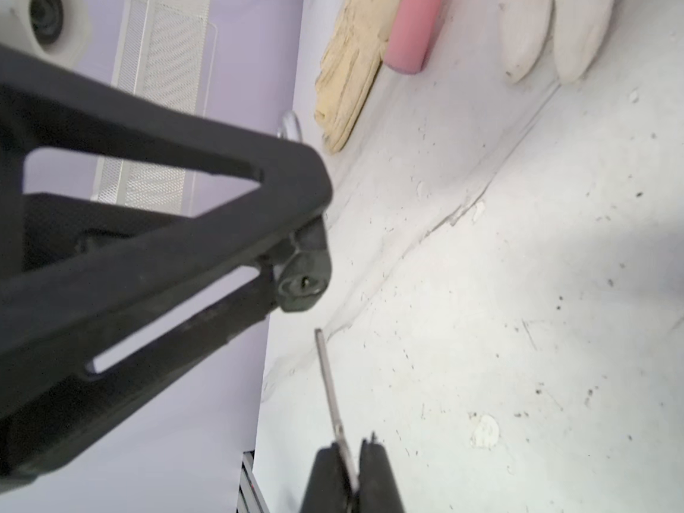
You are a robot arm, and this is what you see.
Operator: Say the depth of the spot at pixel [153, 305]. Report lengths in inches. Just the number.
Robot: 2.7
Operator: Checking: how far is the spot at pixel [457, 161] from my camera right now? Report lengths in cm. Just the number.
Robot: 21.3
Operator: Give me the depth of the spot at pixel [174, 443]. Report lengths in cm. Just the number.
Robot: 54.6
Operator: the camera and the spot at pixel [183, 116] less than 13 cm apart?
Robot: Yes
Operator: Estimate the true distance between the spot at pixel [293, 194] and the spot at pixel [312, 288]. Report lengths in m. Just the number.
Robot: 0.027
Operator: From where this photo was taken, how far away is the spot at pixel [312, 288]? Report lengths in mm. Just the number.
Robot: 103
